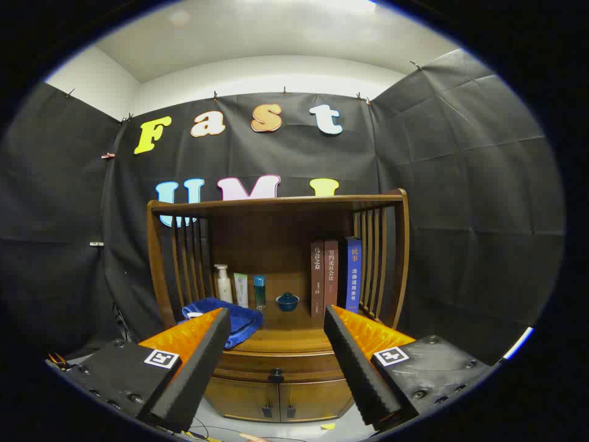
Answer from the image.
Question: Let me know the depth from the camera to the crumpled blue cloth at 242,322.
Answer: 41.9 cm

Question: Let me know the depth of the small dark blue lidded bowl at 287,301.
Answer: 58.2 cm

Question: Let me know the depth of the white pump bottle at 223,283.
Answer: 59.4 cm

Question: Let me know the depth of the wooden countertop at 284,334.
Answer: 43.9 cm

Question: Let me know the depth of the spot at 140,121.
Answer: 104.5 cm

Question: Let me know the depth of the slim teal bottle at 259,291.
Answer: 60.3 cm

